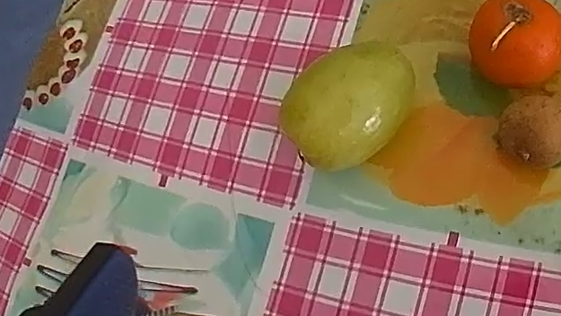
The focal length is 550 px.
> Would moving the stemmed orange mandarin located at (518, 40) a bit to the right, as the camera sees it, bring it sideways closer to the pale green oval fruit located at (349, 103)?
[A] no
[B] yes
[A] no
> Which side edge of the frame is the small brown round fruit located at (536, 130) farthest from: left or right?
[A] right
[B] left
[B] left
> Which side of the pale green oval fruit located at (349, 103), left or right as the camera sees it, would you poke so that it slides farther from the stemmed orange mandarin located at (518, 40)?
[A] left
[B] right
[B] right
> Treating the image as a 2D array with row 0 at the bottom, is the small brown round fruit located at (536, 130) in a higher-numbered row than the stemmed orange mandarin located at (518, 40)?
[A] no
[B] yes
[A] no
